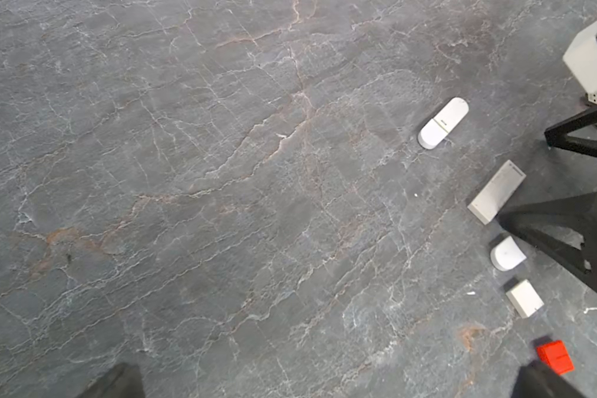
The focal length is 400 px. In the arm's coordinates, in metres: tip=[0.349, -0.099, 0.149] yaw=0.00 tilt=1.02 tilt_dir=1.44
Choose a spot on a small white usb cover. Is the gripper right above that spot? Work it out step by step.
Small white usb cover: pixel (449, 115)
Where the gripper would land: (274, 395)
Gap right in the picture ≈ 0.131 m
Gap up in the picture ≈ 0.186 m
Picture right, in the arm's axes = (cos(yaw), sin(yaw)) = (cos(0.00), sin(0.00)) = (1.000, 0.000)
Picture up, in the arm's axes = (-sin(yaw), cos(yaw)) = (0.000, 1.000)
Move = gap right * picture right + gap up * picture up = 0.131 * (1.000, 0.000) + 0.186 * (0.000, 1.000) = (0.131, 0.186) m
New position = tip + move = (0.349, -0.099) + (0.131, 0.186) = (0.480, 0.087) m
Distance to move = sqrt(0.131^2 + 0.186^2) = 0.228 m
Lined up (within 0.02 m)? 0.228 >= 0.02, so no
